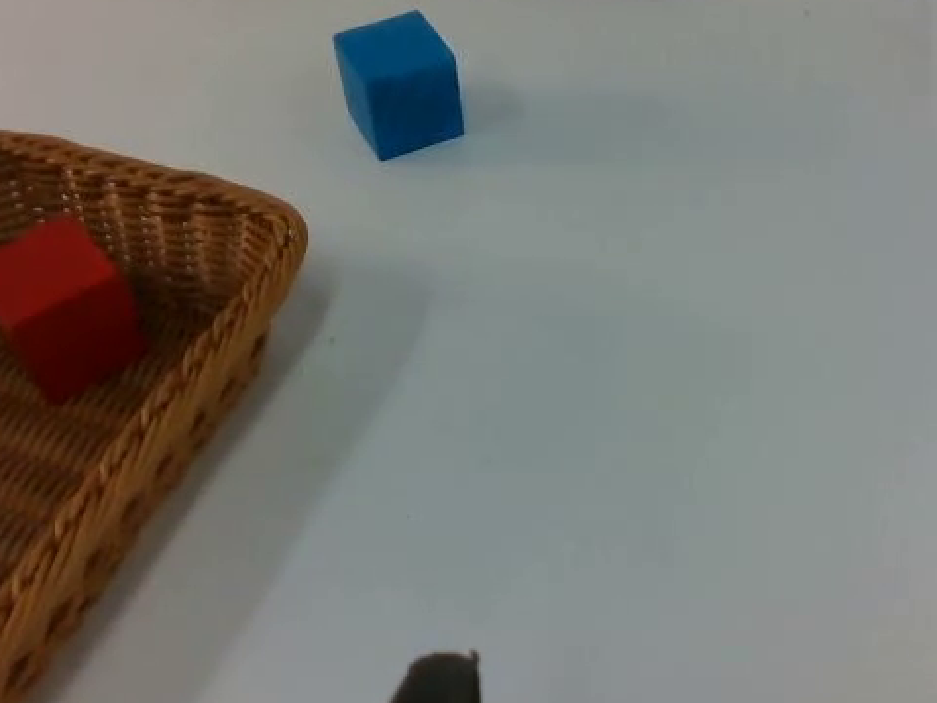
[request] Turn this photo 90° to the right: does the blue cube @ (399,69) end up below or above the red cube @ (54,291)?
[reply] below
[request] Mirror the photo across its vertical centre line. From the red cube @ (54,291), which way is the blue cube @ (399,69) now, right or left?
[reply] left
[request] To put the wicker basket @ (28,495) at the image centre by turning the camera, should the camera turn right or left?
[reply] left
